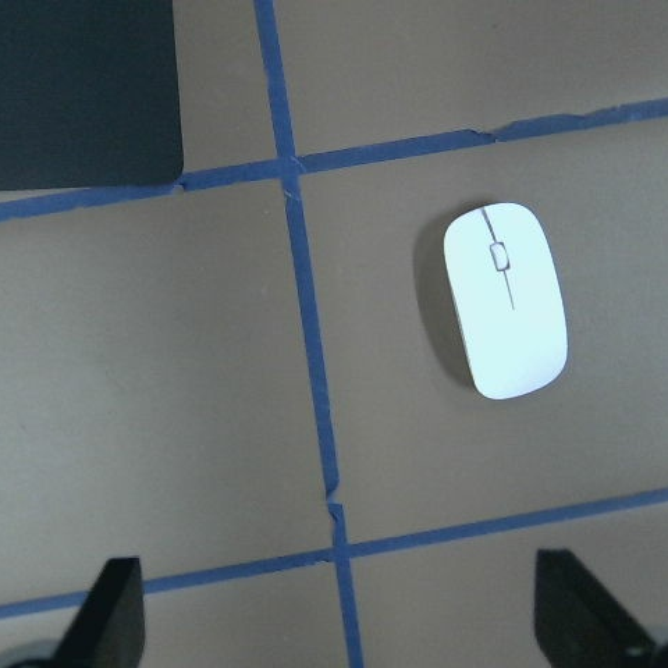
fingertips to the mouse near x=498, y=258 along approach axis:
20cm
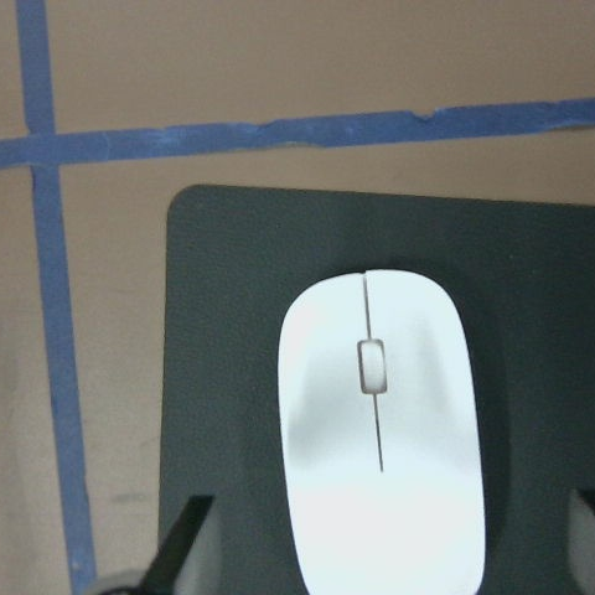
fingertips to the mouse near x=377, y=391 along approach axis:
2cm
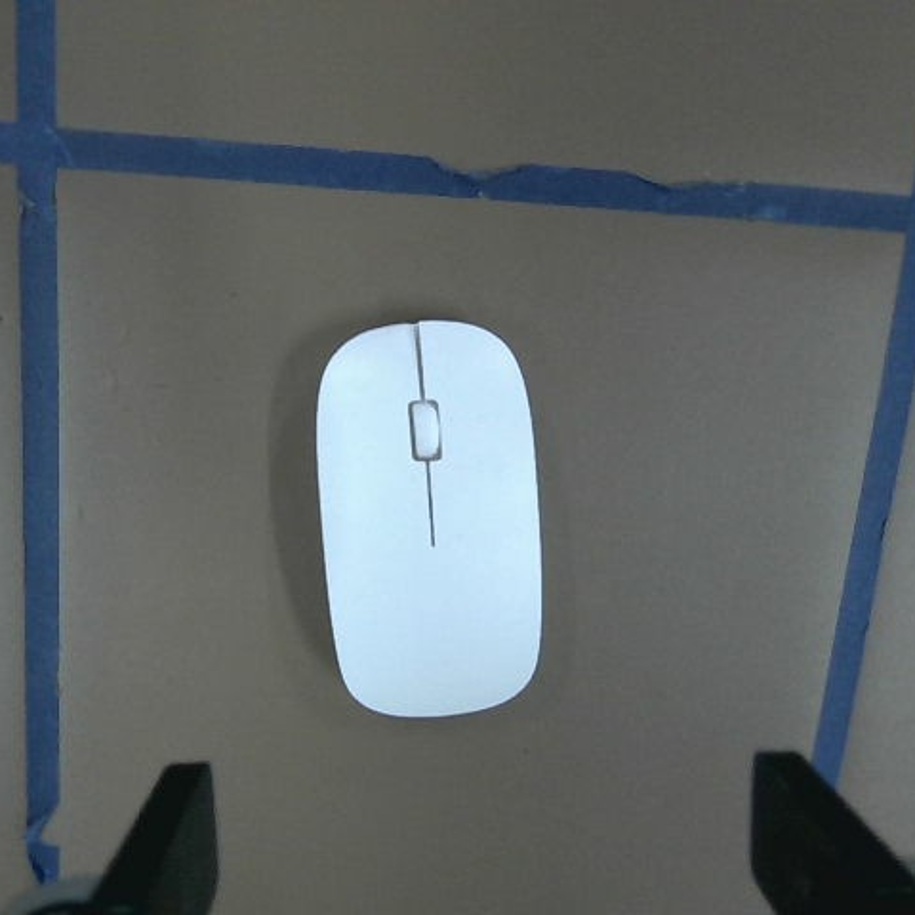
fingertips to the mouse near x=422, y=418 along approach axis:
8cm
